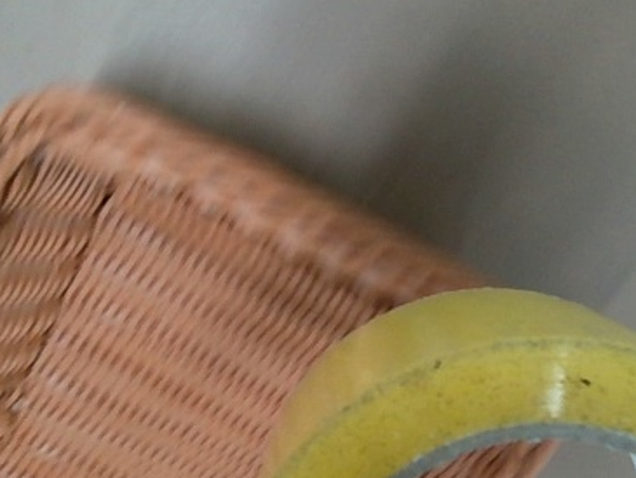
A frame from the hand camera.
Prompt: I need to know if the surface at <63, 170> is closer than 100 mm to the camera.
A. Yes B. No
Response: B

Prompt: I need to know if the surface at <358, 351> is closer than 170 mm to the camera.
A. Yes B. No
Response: A

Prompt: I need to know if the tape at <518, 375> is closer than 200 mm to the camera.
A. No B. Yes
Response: B

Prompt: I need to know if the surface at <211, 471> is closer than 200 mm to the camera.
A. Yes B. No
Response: B

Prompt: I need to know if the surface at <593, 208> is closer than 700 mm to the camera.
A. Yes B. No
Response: A

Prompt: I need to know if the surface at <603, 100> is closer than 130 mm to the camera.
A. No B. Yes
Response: A

